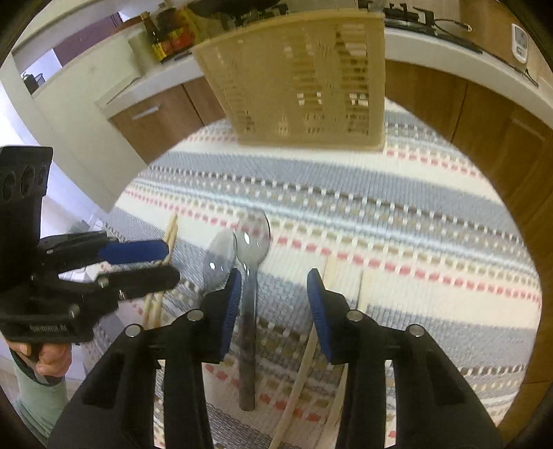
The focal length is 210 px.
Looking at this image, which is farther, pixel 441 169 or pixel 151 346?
pixel 441 169

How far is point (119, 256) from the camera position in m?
0.14

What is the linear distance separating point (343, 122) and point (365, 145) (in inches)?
1.47

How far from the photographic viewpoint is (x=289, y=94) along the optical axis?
0.18 meters

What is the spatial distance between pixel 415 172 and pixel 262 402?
0.25m

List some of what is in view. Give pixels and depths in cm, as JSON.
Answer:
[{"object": "spoons", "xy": [252, 242], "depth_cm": 19.0}]

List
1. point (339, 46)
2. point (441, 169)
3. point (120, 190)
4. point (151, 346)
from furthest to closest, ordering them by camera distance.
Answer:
point (120, 190)
point (441, 169)
point (339, 46)
point (151, 346)

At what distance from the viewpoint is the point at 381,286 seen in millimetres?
140

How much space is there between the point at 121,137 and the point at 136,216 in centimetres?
59.5

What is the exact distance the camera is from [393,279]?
0.14 m

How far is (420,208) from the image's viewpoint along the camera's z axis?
0.16 m

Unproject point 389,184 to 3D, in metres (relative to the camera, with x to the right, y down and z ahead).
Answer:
(0.108, -0.039, 0.180)

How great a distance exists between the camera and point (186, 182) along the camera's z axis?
265 millimetres

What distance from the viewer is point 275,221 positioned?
19.4 cm

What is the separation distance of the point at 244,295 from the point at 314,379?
88 millimetres

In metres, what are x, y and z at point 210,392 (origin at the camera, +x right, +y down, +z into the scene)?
(-0.053, 0.138, 0.128)

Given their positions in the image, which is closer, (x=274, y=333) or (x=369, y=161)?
(x=274, y=333)

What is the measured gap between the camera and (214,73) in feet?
0.57
